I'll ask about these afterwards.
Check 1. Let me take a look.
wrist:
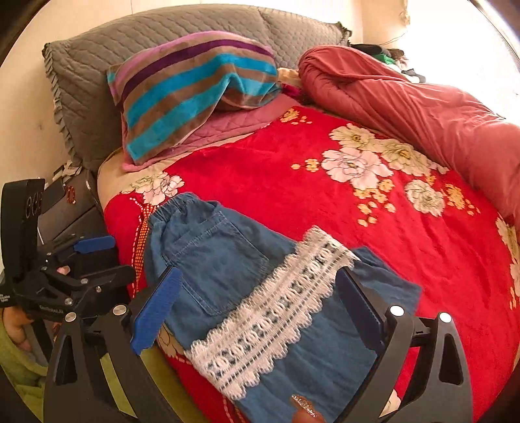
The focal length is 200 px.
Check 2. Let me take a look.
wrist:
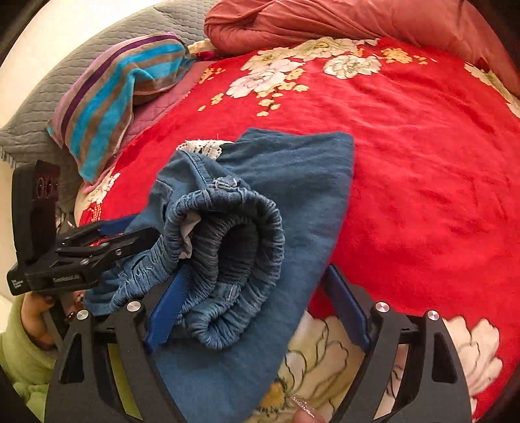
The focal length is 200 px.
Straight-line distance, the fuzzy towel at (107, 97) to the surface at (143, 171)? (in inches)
~14.5 inches
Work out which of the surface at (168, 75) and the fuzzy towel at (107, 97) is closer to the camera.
That would be the fuzzy towel at (107, 97).
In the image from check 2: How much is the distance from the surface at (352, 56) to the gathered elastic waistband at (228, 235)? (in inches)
It's about 15.3 inches.
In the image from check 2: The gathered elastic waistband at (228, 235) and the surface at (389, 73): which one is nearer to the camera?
That's the gathered elastic waistband at (228, 235).
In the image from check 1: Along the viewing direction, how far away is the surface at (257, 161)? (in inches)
Maybe 16.4 inches.
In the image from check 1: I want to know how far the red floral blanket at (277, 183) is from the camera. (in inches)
Around 14.5 inches.
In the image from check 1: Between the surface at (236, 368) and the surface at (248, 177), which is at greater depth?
The surface at (248, 177) is the more distant one.
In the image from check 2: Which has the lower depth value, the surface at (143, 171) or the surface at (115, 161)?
The surface at (143, 171) sits closer.
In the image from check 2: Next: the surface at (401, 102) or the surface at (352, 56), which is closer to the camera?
The surface at (401, 102), it seems.
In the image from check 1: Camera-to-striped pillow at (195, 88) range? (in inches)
Close to 17.5 inches.
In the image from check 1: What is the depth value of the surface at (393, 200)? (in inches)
Approximately 12.1 inches.
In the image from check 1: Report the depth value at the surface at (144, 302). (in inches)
Depth: 2.9 inches.
